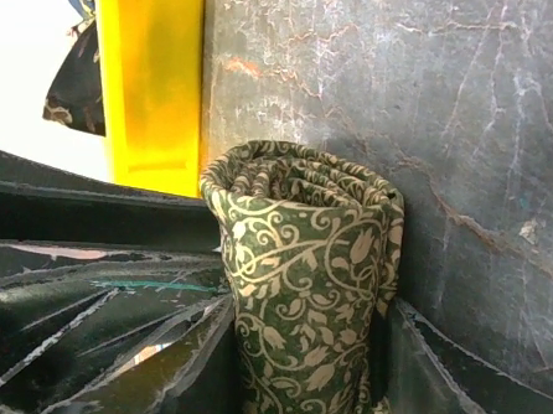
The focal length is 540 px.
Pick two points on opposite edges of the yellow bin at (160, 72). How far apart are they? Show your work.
Physical size ≈ 6.2 cm
Endpoints: (101, 72), (200, 72)
Apparent size = 200 − 101 = 99 px
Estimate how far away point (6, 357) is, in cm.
15.2
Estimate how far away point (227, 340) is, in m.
0.108
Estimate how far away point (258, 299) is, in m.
0.119
